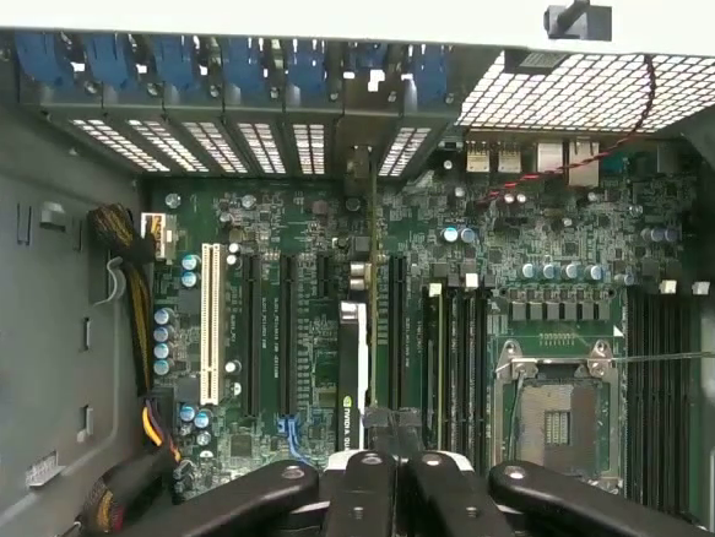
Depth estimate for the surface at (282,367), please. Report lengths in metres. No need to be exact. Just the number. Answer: 0.27
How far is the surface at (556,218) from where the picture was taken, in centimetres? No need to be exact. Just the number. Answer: 28
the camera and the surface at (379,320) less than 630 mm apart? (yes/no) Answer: yes
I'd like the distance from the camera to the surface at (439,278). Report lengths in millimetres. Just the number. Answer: 278
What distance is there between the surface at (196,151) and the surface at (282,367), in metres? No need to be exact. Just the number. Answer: 0.12
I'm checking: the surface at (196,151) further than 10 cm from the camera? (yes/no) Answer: yes
